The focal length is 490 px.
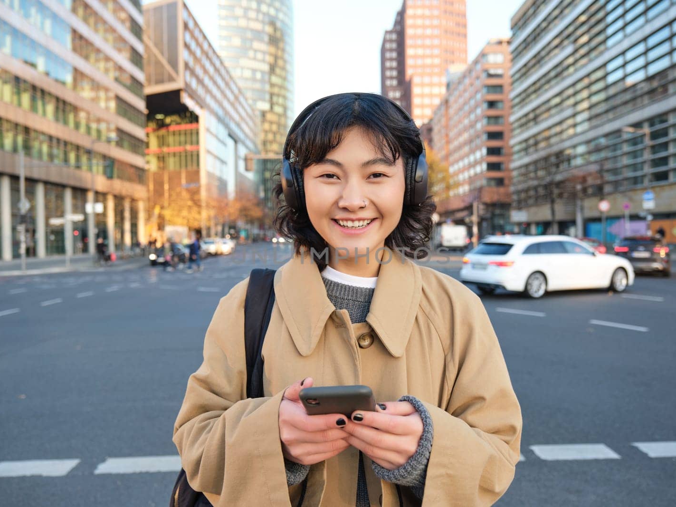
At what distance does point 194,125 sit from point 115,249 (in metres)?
28.6

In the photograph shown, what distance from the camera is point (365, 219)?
1.37m

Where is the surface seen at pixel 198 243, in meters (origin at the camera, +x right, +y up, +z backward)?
(-6.78, 0.46, -23.60)

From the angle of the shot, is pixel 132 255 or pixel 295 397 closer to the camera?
pixel 295 397

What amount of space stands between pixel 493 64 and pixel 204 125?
46.3 m

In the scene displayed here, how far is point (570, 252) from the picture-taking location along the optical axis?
11.9 metres

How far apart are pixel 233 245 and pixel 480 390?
173 feet

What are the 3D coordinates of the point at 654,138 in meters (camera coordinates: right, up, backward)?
(25.33, 9.22, -38.80)

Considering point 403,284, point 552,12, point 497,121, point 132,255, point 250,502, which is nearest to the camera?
point 250,502

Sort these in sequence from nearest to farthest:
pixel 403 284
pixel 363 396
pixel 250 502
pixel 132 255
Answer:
pixel 363 396
pixel 250 502
pixel 403 284
pixel 132 255

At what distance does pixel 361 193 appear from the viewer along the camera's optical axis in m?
1.31

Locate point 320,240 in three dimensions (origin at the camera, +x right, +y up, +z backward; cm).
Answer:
(-5, 4, -151)

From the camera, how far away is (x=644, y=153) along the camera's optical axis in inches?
1561

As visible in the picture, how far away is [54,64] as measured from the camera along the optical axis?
35161 mm

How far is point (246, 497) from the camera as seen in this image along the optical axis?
1160mm

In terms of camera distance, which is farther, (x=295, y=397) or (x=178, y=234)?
(x=178, y=234)

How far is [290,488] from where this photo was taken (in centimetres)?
123

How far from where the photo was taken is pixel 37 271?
24.4 meters

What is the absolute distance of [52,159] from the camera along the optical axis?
114 ft

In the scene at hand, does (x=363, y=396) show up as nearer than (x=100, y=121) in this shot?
Yes

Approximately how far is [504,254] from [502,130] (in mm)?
73367

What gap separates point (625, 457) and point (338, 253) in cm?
295

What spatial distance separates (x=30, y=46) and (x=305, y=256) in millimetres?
39212
